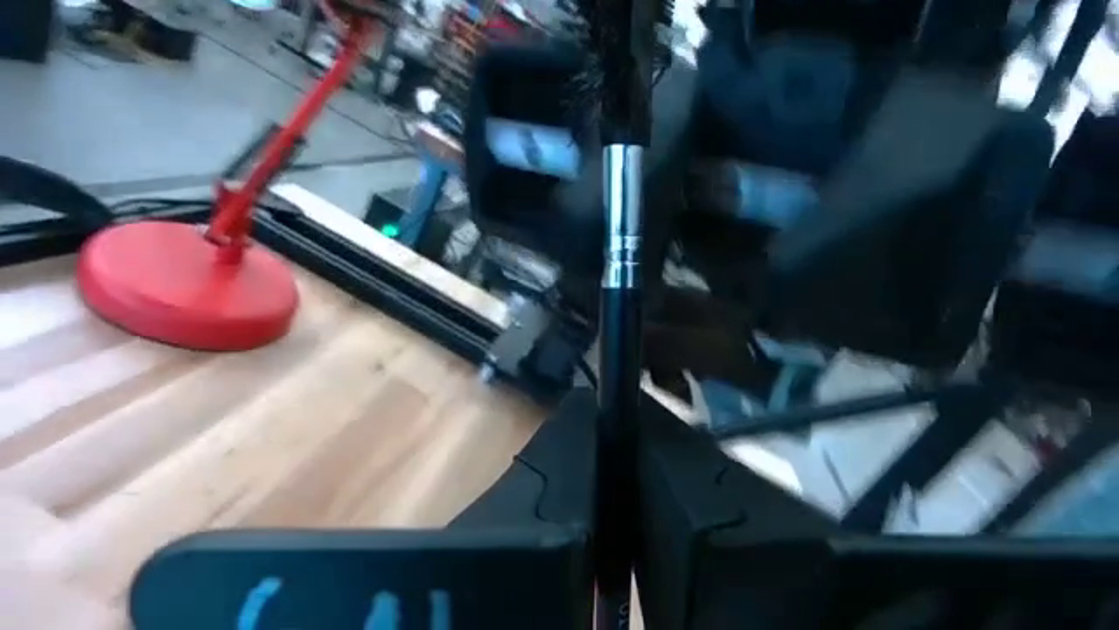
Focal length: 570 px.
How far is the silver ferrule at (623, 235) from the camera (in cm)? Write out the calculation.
True span ≈ 2.2 cm
Edges: (623, 146), (623, 287)
Span in pixels = 287 − 146 = 141 px
Distance from the camera = focal length × true span / span in pixels = 570 × 2.2 / 141 = 8.9 cm
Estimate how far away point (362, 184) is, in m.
3.40
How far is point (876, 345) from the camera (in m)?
0.12
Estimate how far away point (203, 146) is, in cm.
282.1
